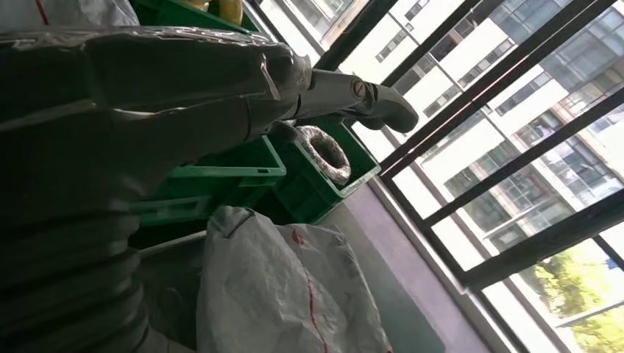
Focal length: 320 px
### The surface at [243, 162] further away than the surface at [279, 204]?
1) No
2) Yes
1) No

### Q: distance between the surface at [279, 204] and the surface at [243, 162]?
1) 244 mm
2) 509 mm
3) 117 mm
3) 117 mm

